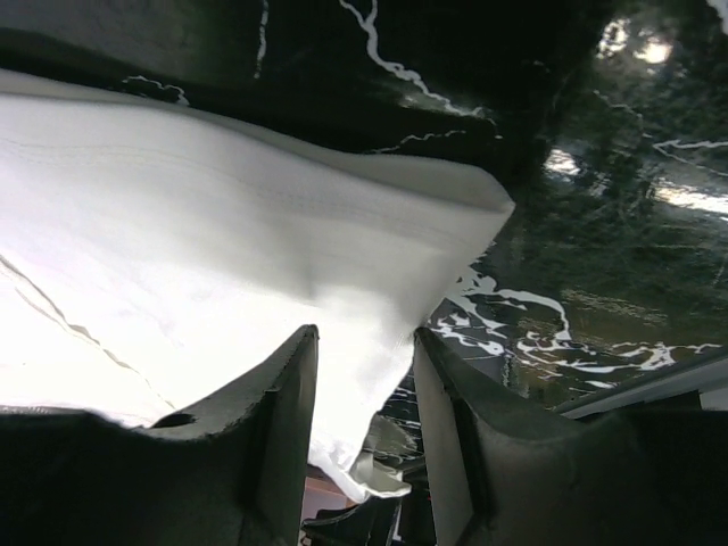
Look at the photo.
How far is the cloth at (171,261) from the end effector fingertips?
7.1 cm
